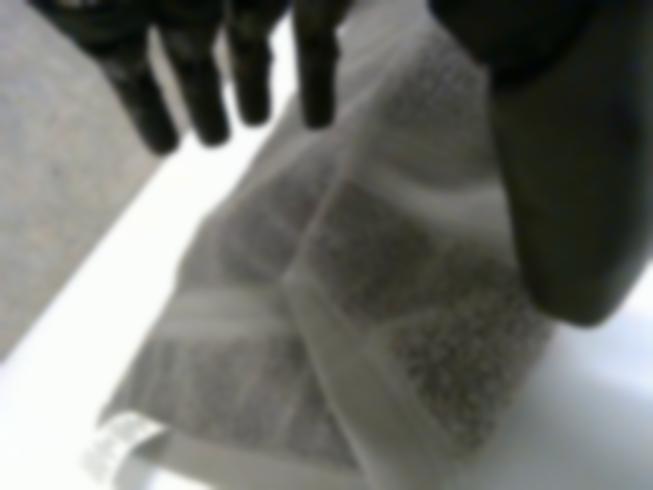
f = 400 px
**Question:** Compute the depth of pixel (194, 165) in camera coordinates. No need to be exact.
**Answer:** approx. 55 cm

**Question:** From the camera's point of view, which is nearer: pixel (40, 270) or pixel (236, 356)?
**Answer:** pixel (236, 356)

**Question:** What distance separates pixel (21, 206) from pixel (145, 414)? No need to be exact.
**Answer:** approx. 46 cm

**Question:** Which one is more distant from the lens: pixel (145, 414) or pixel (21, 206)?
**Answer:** pixel (21, 206)

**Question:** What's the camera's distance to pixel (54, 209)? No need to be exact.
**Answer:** approx. 55 cm

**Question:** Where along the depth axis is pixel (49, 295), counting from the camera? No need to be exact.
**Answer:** approx. 56 cm

